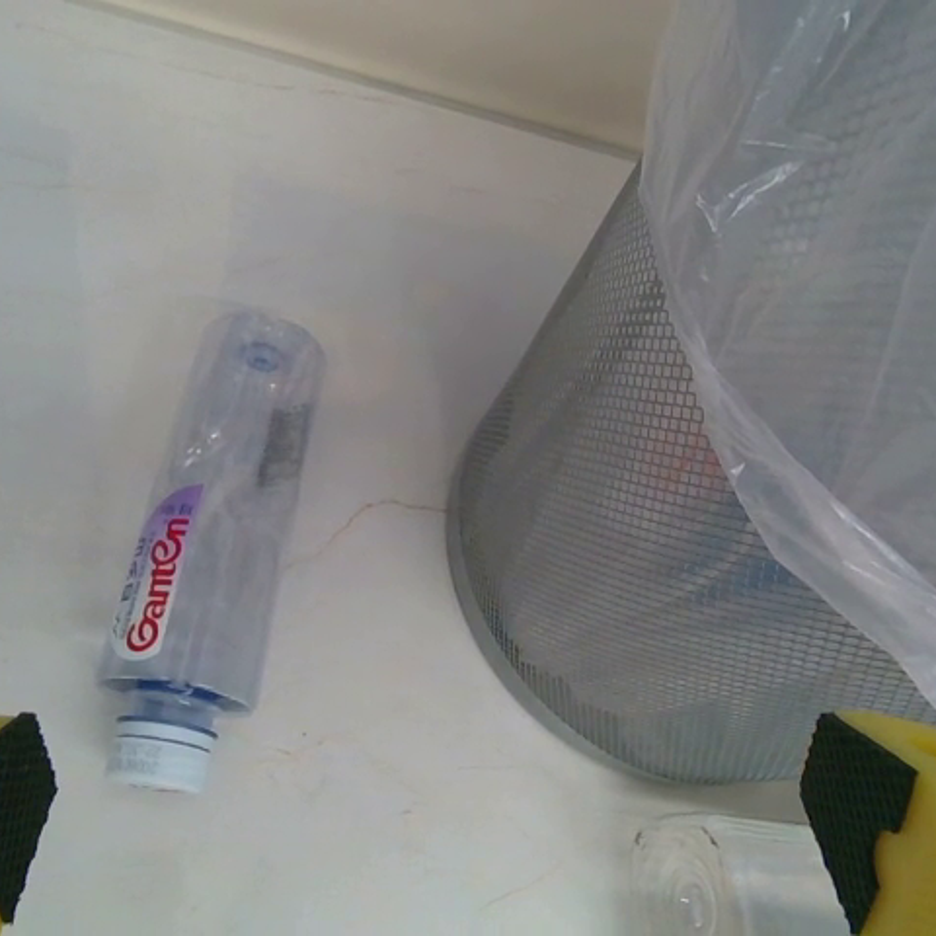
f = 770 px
If the camera pans left, does the bin at [623, 566] leave the frame earlier or later than whatever is at the centre right now?
=> earlier
If the camera swivels sideways, in which direction, right or left, is the purple-labelled bottle at [213, 519] lost before it is ever centred?
=> right
